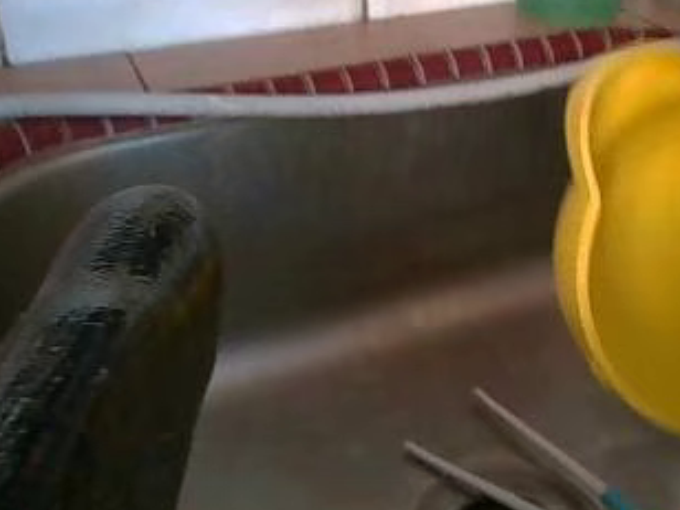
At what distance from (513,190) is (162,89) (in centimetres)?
19.3

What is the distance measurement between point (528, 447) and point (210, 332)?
368 mm

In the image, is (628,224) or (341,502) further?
(341,502)

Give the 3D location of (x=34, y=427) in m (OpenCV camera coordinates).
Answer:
(-0.021, 0.012, 0.063)

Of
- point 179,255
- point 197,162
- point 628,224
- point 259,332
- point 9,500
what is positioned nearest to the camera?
point 9,500

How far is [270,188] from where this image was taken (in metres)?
0.428

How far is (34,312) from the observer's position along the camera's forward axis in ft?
0.250

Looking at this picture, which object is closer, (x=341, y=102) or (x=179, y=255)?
(x=179, y=255)

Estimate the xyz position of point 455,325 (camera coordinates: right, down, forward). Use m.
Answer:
(0.066, 0.040, 0.502)

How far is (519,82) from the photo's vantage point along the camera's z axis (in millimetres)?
441

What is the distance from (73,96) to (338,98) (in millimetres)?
117

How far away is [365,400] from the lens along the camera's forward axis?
46.3cm

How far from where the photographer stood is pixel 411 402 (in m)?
0.461

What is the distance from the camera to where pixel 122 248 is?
0.284ft

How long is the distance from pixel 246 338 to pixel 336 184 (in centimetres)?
9.4

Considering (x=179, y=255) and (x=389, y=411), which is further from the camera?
(x=389, y=411)

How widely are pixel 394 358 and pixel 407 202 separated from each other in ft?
0.285

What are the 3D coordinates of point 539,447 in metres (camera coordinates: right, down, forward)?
(0.097, 0.093, 0.428)

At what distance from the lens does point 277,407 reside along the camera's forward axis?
45.9 centimetres

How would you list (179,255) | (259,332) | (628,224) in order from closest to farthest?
(179,255) → (628,224) → (259,332)

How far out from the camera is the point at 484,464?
0.426 m

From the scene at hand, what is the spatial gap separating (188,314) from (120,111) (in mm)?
327

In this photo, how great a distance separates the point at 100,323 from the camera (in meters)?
0.073
